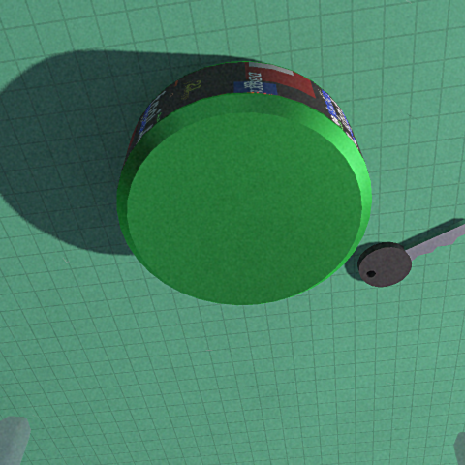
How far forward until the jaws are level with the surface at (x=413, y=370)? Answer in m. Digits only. 0.123
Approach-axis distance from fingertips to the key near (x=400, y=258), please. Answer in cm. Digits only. 11.8
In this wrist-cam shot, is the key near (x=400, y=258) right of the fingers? yes
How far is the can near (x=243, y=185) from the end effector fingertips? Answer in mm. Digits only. 84
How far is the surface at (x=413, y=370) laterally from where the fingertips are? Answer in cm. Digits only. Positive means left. -8.7
